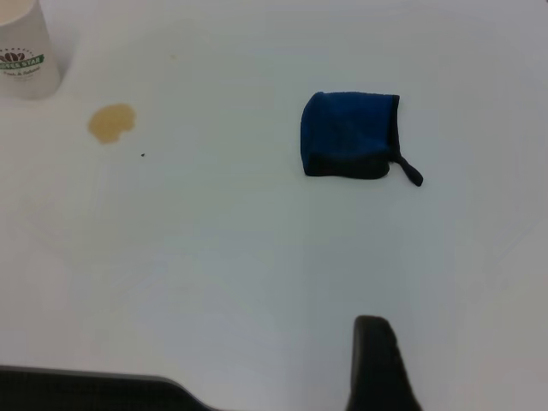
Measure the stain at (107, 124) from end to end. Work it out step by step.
Physical size ≈ 5.6 cm
Endpoints: (95, 135), (130, 107)
Size in the image = √((130 − 95)² + (135 − 107)²) = 45 px
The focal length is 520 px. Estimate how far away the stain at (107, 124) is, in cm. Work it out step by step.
Distance from the camera = focal length × physical size / size in the image = 520 × 5.6 / 45 = 64.7 cm
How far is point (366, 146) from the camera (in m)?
0.597
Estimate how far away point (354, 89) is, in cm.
65.6
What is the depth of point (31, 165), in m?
0.590
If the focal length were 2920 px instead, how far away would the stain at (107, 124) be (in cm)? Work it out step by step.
Distance from the camera = focal length × physical size / size in the image = 2920 × 5.6 / 45 = 363.4 cm
